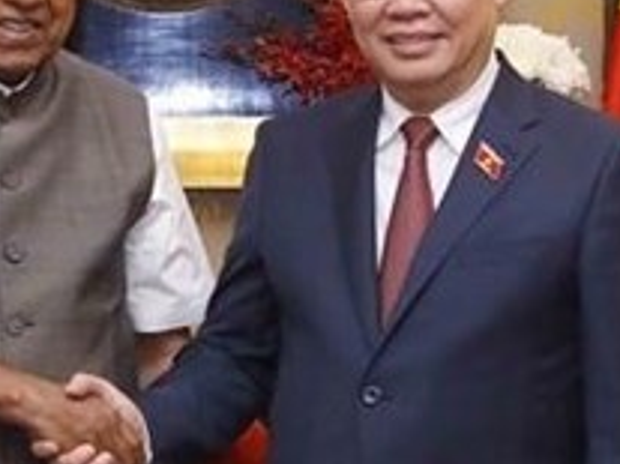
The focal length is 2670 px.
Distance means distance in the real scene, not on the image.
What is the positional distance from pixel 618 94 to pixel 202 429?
1.78 metres

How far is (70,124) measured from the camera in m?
2.99

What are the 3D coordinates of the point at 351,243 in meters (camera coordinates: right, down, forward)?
(0.04, 0.01, 2.83)

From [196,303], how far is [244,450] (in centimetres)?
85

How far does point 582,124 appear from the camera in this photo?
2.83 meters

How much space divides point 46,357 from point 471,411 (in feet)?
1.58

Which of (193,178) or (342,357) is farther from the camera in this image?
(193,178)

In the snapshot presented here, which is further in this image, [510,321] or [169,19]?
[169,19]

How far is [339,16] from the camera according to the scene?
4.35 m

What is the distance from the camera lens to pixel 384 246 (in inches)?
111

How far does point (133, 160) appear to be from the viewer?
9.84 feet

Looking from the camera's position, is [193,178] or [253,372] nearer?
[253,372]

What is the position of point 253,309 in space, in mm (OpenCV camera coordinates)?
(-63, 87, 2971)

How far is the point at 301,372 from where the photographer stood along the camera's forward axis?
112 inches

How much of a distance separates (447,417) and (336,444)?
125mm

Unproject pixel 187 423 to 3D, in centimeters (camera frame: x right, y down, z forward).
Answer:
(-13, 21, 292)

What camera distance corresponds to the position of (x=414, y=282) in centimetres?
276

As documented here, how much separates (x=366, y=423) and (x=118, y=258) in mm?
394

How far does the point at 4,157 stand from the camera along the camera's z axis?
292 centimetres

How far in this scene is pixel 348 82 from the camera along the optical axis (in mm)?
4317

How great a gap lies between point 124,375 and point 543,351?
508 millimetres
